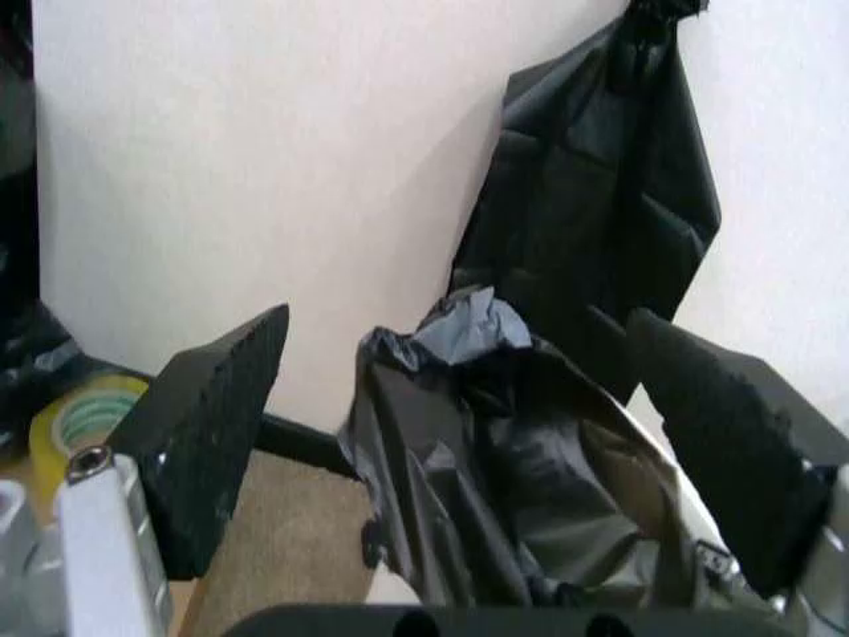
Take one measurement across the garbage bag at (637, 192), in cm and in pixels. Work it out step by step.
Physical size ≈ 25.2 cm
Endpoints: (495, 149), (719, 218)
Apparent size = sqrt((719 - 495)^2 + (218 - 149)^2) = 234 px
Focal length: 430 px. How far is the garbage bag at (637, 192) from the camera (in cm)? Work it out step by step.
Distance = focal length * physical size / apparent size = 430 * 25.2 / 234 = 46.3 cm
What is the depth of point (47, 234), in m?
0.502
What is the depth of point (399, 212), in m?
0.523
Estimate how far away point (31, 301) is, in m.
0.518
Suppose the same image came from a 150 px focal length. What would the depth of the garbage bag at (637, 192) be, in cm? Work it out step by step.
Distance = focal length * physical size / apparent size = 150 * 25.2 / 234 = 16.2 cm
